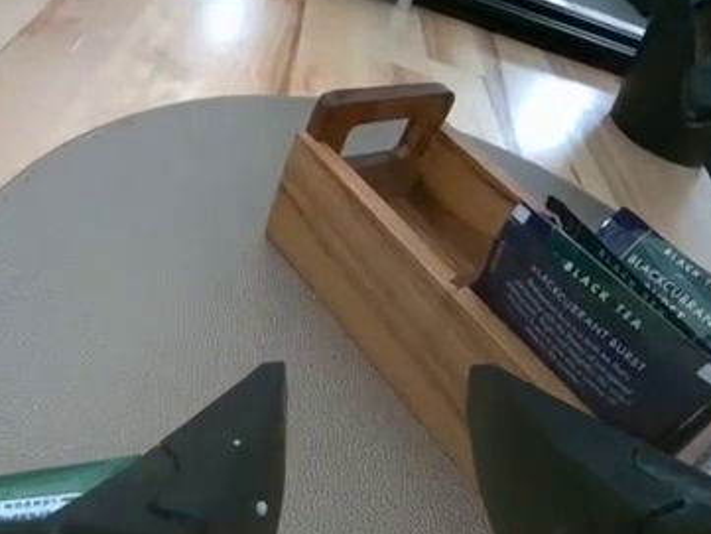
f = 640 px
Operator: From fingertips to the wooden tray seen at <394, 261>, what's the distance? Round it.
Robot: approximately 10 centimetres
